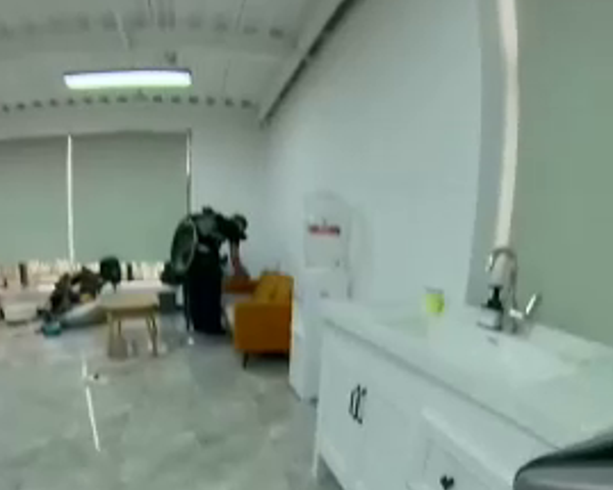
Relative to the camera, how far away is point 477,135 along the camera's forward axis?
124.1 cm

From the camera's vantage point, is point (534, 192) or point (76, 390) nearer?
point (534, 192)

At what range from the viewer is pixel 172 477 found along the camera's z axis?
1.200 meters

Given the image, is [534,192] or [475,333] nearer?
[475,333]

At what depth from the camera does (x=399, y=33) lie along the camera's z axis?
1.779m

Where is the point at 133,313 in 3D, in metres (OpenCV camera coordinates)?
(-1.538, 0.549, 2.827)

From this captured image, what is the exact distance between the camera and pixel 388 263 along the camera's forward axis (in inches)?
70.03

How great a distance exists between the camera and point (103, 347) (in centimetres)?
290.0

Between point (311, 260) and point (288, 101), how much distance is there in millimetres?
2460

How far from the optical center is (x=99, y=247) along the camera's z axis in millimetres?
4456

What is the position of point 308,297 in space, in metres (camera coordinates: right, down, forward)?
(0.014, 0.317, 2.103)

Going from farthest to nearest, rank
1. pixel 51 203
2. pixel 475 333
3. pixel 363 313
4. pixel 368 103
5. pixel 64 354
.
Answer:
1. pixel 51 203
2. pixel 64 354
3. pixel 368 103
4. pixel 363 313
5. pixel 475 333

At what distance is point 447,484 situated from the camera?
564 mm

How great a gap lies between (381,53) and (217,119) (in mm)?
3266

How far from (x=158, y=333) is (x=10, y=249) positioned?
280.3 centimetres

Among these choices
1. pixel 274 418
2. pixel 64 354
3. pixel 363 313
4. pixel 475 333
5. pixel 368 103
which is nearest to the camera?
pixel 475 333

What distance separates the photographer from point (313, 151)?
10.059ft

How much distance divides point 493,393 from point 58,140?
215.73 inches

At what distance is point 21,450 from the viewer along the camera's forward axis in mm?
1229

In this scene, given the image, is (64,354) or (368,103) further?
(64,354)

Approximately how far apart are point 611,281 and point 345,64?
221.7 centimetres

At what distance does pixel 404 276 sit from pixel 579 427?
1.272 metres

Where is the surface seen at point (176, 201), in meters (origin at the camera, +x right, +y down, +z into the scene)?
(-1.770, -0.643, 4.709)
